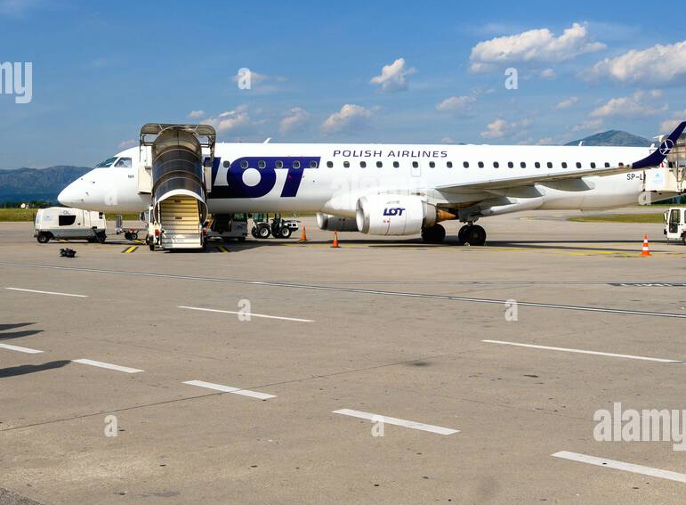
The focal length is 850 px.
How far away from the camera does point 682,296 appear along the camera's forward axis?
16326 millimetres

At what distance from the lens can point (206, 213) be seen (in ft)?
98.5

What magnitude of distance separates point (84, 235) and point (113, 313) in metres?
25.0

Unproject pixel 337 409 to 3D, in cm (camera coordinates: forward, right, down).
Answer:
(763, -5, 140)

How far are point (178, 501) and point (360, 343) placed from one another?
19.6 ft

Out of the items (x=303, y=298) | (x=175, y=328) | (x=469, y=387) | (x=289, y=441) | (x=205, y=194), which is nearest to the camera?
(x=289, y=441)

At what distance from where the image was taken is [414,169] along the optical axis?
1327 inches

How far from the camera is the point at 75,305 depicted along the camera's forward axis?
15.2 meters

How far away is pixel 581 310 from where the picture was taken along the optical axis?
47.2ft

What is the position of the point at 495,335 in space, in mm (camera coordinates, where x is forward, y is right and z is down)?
(11763, 2129, 1156)

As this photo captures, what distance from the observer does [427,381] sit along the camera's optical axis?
28.7ft

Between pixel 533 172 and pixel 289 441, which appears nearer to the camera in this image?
pixel 289 441

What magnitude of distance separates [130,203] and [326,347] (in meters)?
23.3

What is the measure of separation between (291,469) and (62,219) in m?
34.2

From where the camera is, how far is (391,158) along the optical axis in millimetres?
33573

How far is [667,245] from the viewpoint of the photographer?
3424cm

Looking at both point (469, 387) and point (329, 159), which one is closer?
point (469, 387)

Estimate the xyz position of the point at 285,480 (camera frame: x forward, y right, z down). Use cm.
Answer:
(568, -38, 152)

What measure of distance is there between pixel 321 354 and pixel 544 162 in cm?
2706

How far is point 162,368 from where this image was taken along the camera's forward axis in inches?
376

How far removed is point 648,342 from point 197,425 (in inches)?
261

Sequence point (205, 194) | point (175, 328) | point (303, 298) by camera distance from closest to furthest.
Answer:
point (175, 328) → point (303, 298) → point (205, 194)
